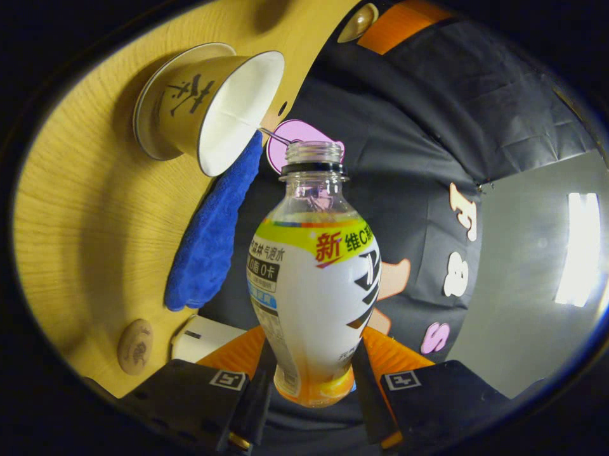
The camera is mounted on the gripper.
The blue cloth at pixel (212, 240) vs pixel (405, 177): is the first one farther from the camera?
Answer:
No
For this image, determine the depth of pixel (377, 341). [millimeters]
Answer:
101 millimeters
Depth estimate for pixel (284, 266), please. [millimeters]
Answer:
76 millimeters
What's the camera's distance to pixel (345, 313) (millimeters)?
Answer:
78 millimeters
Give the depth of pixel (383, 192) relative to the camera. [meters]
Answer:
0.850 meters
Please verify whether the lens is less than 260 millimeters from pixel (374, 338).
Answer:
Yes
